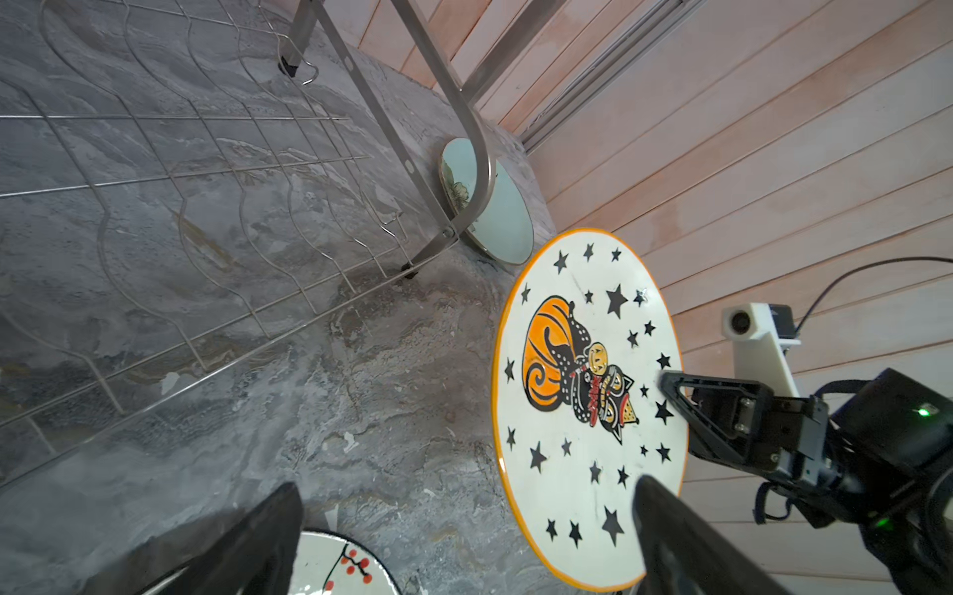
### How far do you have to raise or lower the gripper, in its own frame, to point straight at the dish rack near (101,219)? [centimeters]
up 4.1

### Give the horizontal offset in the image from the fingertips to the dish rack. [centimeters]
left 22.0

### Estimate how much forward motion is left before the fingertips draw even with the dish rack. [centimeters] Just the number.
13.7

